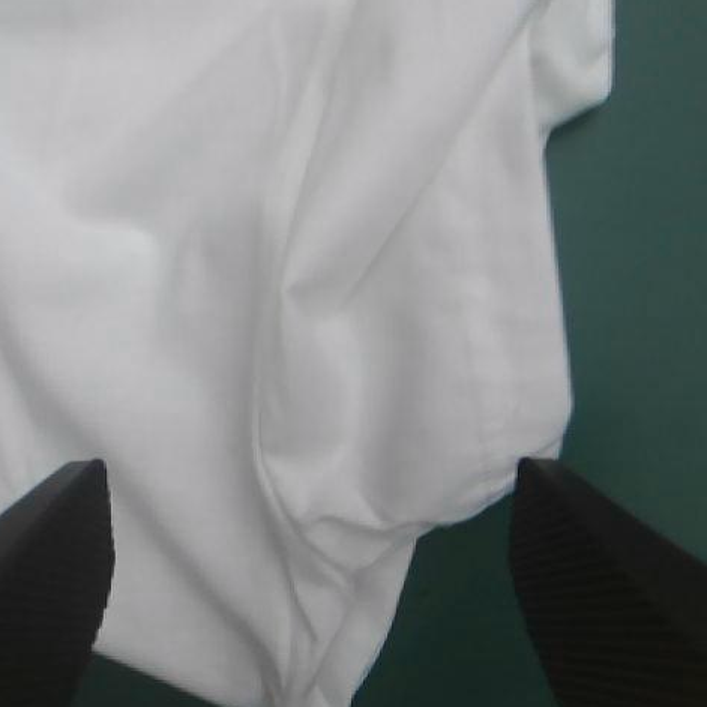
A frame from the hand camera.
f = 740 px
up-down alignment to the T-shirt located at (119, 218), tool frame (meters; count down as positive) = -0.02
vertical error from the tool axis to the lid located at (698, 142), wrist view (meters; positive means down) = Not in the image.
